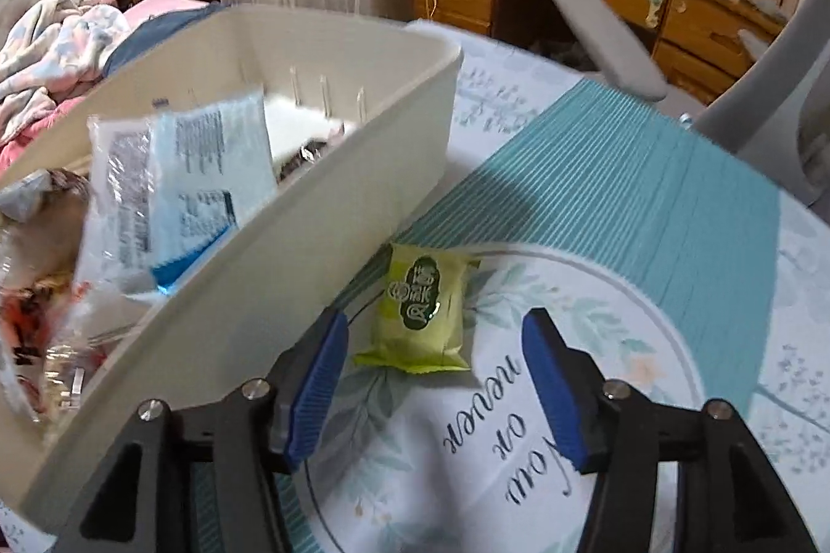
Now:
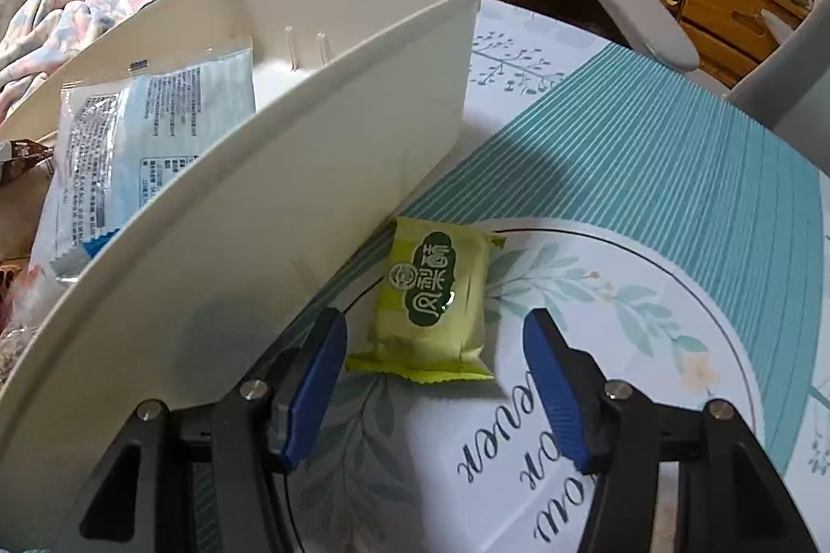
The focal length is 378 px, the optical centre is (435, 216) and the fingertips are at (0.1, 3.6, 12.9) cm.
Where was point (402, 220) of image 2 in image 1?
[396, 246]
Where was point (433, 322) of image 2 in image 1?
[422, 326]
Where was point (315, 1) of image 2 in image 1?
[318, 49]
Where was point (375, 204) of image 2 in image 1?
[375, 235]
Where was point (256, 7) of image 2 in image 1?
[261, 48]
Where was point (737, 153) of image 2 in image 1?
[696, 179]
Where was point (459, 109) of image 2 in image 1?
[444, 150]
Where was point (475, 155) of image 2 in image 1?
[457, 188]
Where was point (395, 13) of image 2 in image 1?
[390, 73]
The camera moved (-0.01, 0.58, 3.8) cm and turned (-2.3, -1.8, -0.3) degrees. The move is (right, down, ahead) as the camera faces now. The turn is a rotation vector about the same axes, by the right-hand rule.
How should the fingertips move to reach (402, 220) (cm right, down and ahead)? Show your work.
Match in image 1: (396, 246)
Lens distortion: small
With the camera's turn undone = (396, 246) rotated by (2.3, 1.8, 0.3) degrees = (408, 231)
Shift in y = 231 - 220 = 11 px
Pixels from centre = 231 - 216 = 15 px
Depth = (focal length * move down - pixels from centre * move ahead) / shift = (378 * 0.58 - 15 * 3.8) / 11 = (219.24 - 57) / 11 = 162.24 / 11 = 14.7 cm
Right of the camera = (x - centre x) * depth / focal length = (402 - 435) * 14.7 / 378 = -1.3 cm
Down from the camera = (y - centre y) * depth / focal length = (220 - 216) * 14.7 / 378 = 0.2 cm
Offset = (right, down, depth) - fingertips = (-1.3, 0.2, 14.7) - (0.1, 3.6, 12.9) = (-1.4, -3.4, 1.8) cm
Between the fingers? no
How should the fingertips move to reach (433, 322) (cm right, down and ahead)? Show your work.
Match in image 1: (422, 326)
Lens distortion: too large to triangulate
Depth by eye ~ 12.6 cm
Right of the camera = (x - centre x) * depth / focal length = (433 - 435) * 12.6 / 378 = -0.1 cm
Down from the camera = (y - centre y) * depth / focal length = (322 - 216) * 12.6 / 378 = 3.5 cm
Offset = (right, down, depth) - fingertips = (-0.1, 3.5, 12.6) - (0.1, 3.6, 12.9) = (-0.2, -0.1, -0.3) cm
Between the fingers? yes
